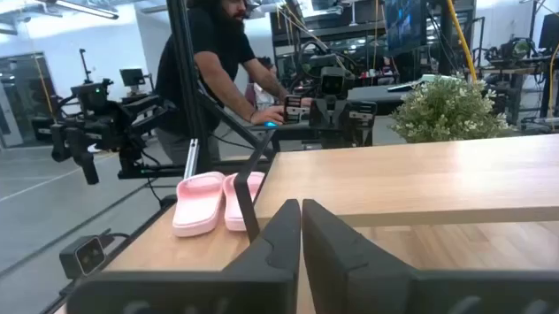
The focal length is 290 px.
* **nearest pick (point x=376, y=195, point x=40, y=49):** Point x=376, y=195.
* **nearest pick (point x=14, y=121, point x=540, y=242):** Point x=540, y=242.
* **nearest pick (point x=363, y=97, point x=277, y=250):** Point x=277, y=250.
* **point x=491, y=55 distance to camera:** 170.7 inches.
